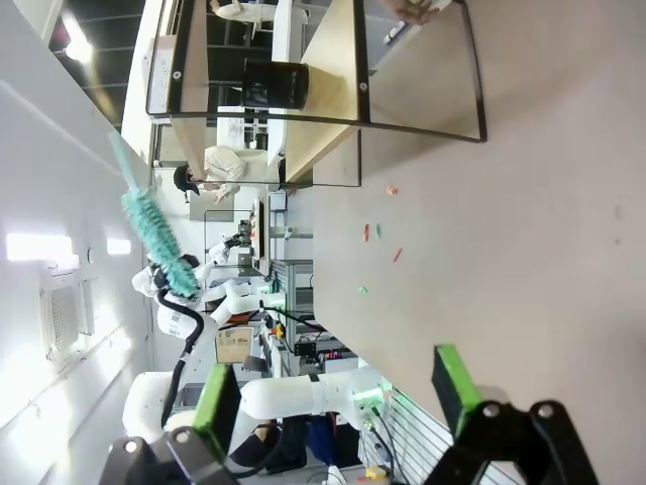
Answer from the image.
- depth of the shelf at pixel <334, 71>: 397 mm
- more remote of the point at <437, 74> and the point at <57, 447>: the point at <57, 447>
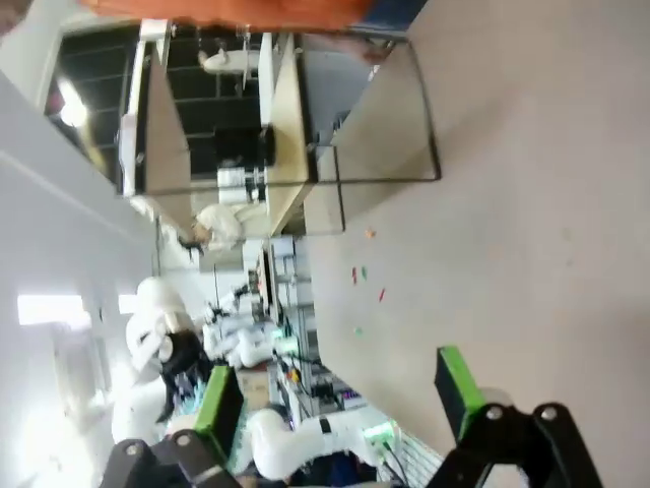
- depth of the table at pixel <527, 203>: 281 mm
- more remote of the point at <105, 261> and the point at <547, 194>: the point at <105, 261>
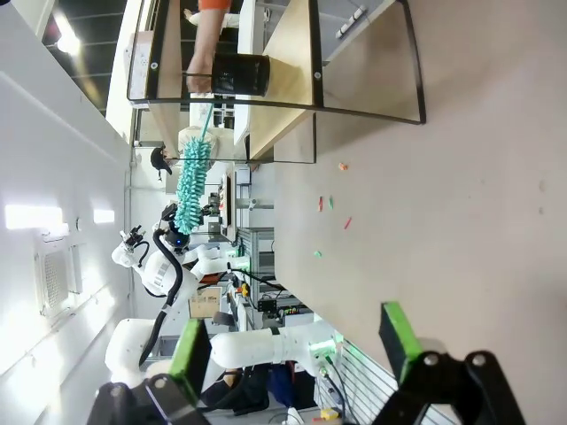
- depth of the cylinder at pixel <240, 73>: 507 mm
- more remote of the point at <84, 227> and the shelf at pixel <288, 62>: the point at <84, 227>
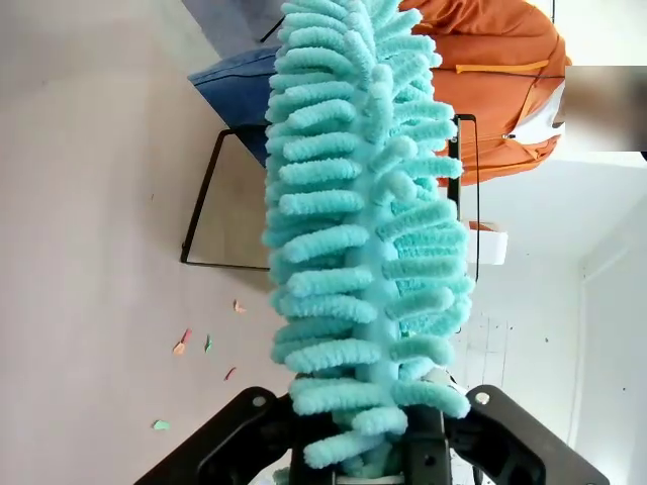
- depth of the duster at pixel <364, 222>: 108 mm
- more remote of the point at <213, 245> and the point at <362, 76>: the point at <213, 245>
